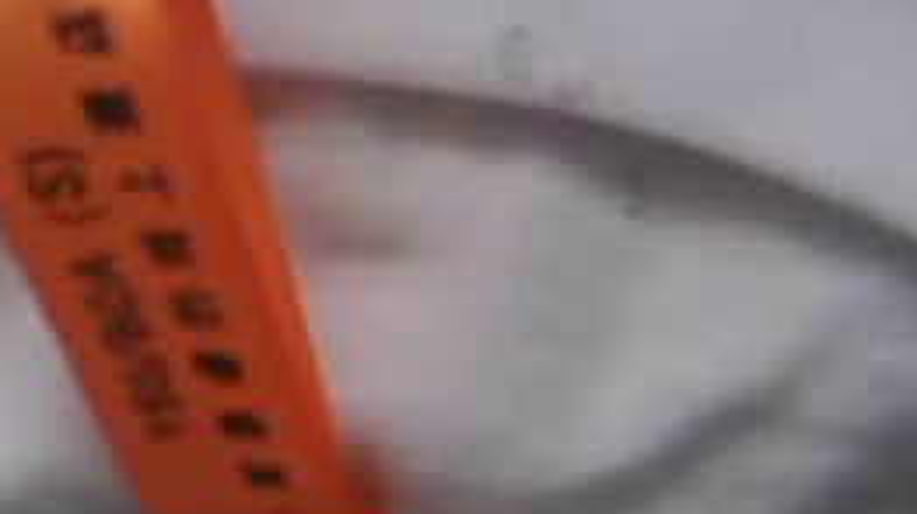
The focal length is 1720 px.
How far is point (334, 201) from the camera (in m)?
0.11
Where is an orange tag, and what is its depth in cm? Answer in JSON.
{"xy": [96, 99], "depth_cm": 9.4}
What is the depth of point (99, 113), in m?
0.09
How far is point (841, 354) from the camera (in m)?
0.11
